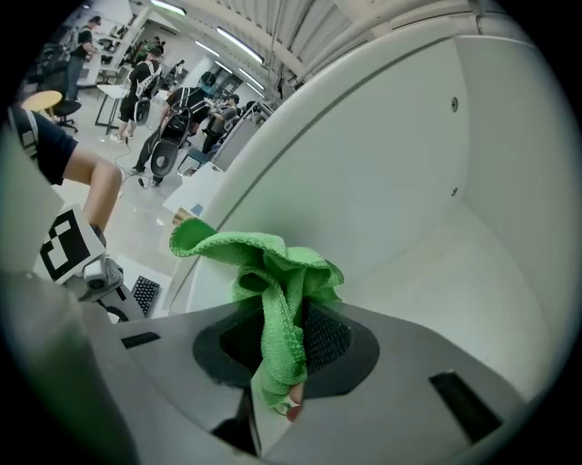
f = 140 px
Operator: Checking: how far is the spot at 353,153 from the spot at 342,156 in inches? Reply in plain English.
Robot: Around 0.3 inches, point to point.
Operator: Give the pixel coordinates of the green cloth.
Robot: 272,272
